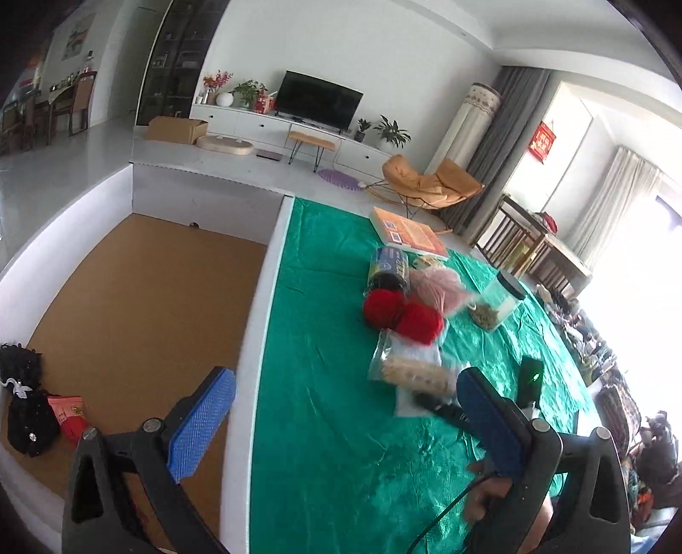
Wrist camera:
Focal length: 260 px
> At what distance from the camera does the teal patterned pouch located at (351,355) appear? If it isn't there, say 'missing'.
missing
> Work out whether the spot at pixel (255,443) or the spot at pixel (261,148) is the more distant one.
The spot at pixel (261,148) sits farther back.
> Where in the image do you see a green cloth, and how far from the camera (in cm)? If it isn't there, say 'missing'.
(333,426), 25.8 cm
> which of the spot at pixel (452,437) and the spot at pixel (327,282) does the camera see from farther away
The spot at pixel (327,282) is the more distant one.
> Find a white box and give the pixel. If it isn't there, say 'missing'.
(273,272)
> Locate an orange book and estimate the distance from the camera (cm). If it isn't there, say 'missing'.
(408,232), 66.4 cm
